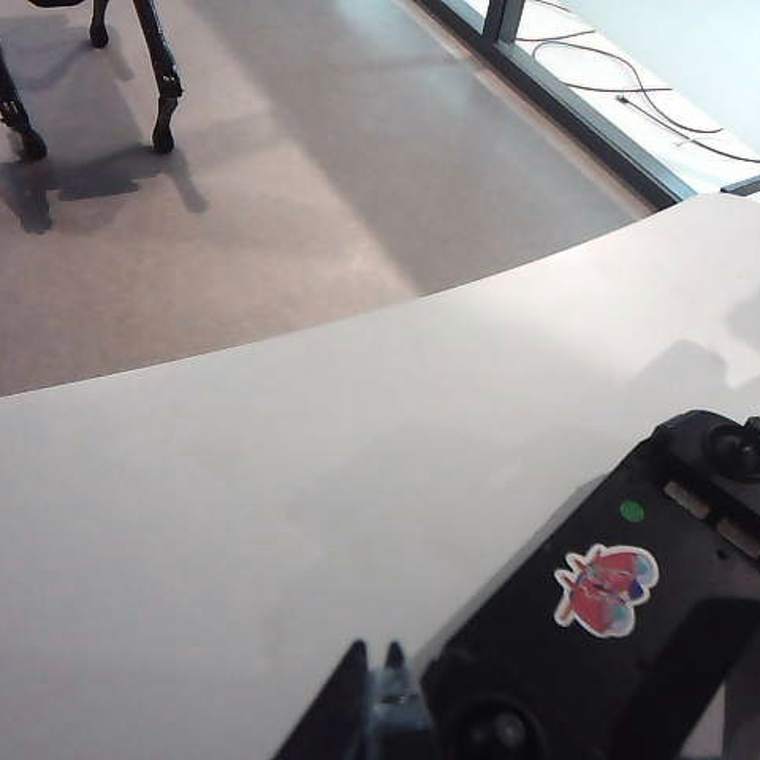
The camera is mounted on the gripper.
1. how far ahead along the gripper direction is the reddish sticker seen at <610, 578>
Approximately 14.6 cm
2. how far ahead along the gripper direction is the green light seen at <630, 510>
Approximately 17.7 cm
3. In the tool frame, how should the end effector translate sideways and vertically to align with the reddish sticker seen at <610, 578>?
Right 7.4 cm, down 12.5 cm
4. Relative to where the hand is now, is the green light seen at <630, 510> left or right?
Right
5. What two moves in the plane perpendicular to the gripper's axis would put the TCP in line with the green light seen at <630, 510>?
Right 8.8 cm, down 11.7 cm
